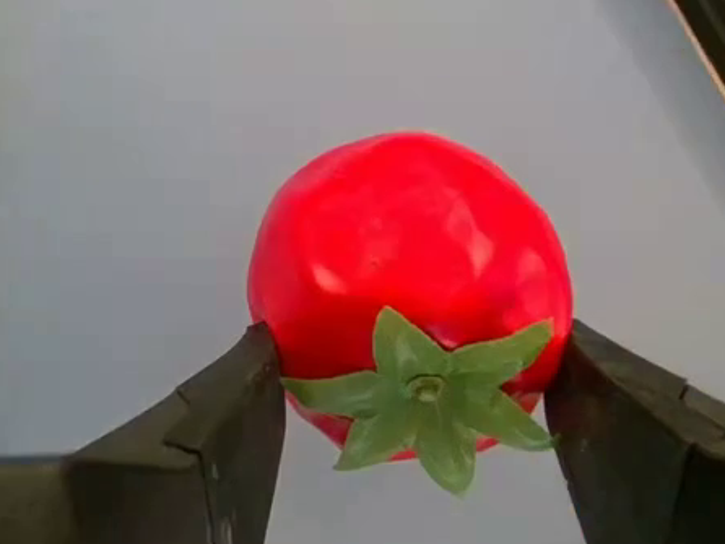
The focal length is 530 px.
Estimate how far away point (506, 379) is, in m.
0.088
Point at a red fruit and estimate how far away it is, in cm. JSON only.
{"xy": [402, 229], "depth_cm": 9.2}
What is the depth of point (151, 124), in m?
0.195
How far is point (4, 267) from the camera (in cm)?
18.7
